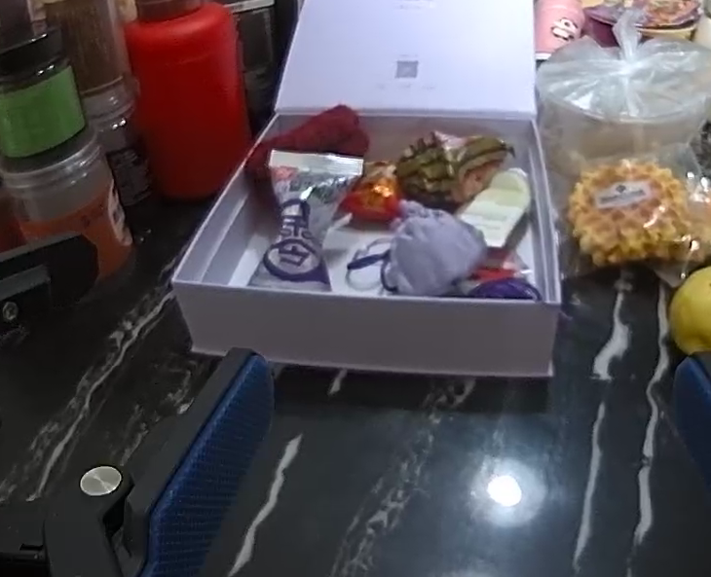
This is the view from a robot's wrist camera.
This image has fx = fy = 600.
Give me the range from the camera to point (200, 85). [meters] 0.444 meters
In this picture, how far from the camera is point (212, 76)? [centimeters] 44.6 centimeters
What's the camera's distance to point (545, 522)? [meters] 0.267 meters
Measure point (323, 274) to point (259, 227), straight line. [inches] 4.0 inches
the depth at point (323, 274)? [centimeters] 38.4 centimeters
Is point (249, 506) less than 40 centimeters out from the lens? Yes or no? yes
